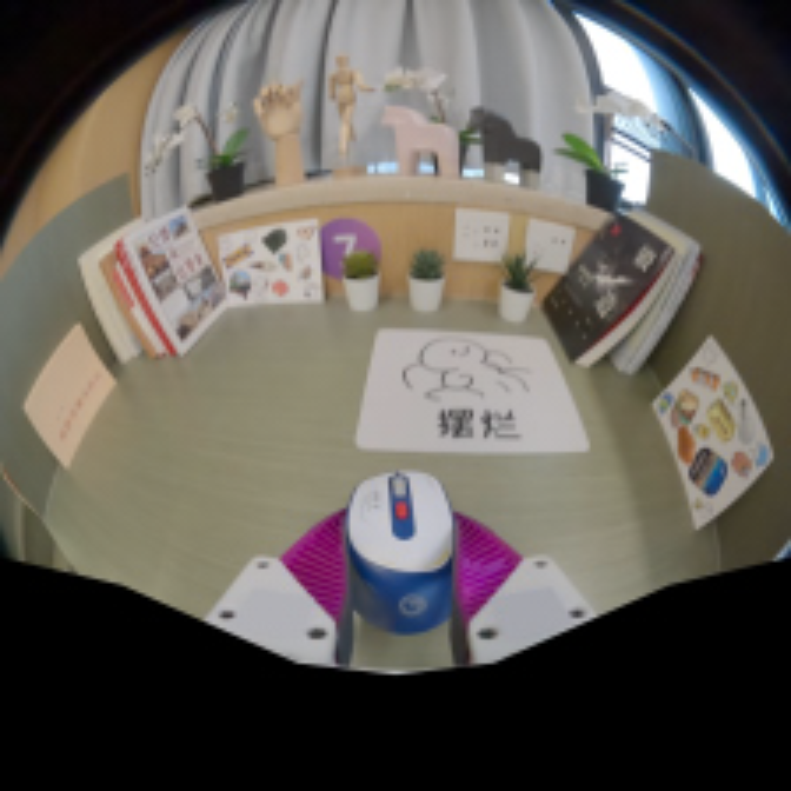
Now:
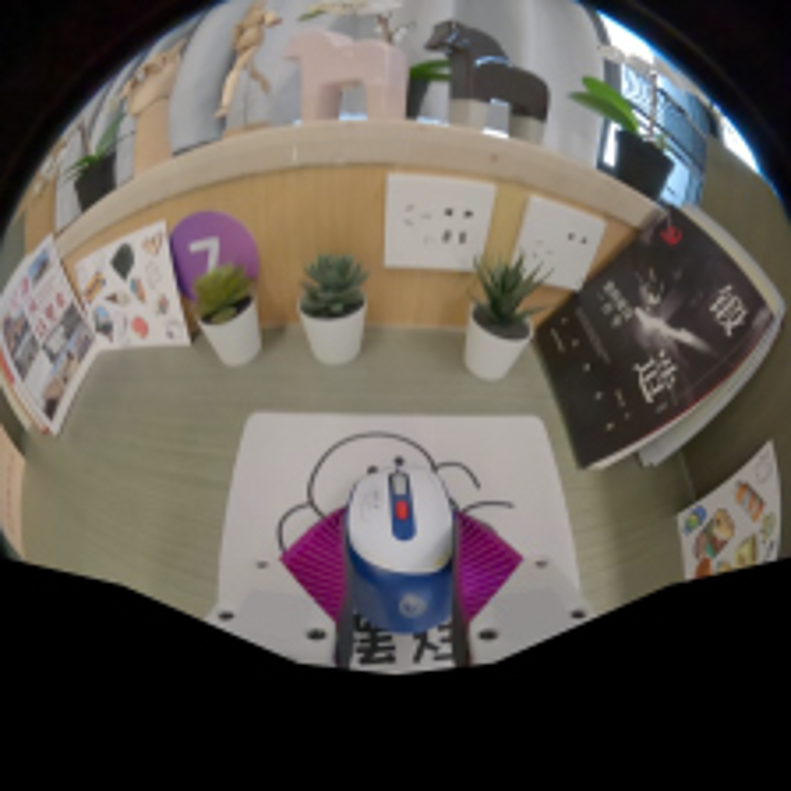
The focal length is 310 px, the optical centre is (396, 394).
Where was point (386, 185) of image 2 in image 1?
[455, 214]
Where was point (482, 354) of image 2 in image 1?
[508, 306]
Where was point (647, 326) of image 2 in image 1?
[601, 282]
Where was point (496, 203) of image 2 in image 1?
[510, 224]
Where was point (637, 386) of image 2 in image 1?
[596, 311]
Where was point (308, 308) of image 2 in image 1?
[414, 274]
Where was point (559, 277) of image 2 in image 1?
[550, 264]
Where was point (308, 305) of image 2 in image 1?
[414, 273]
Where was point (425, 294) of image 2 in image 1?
[475, 277]
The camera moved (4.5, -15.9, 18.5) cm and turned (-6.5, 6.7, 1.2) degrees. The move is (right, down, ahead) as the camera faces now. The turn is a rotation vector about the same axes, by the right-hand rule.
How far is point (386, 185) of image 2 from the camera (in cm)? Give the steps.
In image 1: (455, 214)
Lens distortion: too large to triangulate
Depth ~ 20.5 cm
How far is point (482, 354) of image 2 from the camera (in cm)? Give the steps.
In image 1: (508, 306)
Lens distortion: too large to triangulate
Depth ~ 26.1 cm
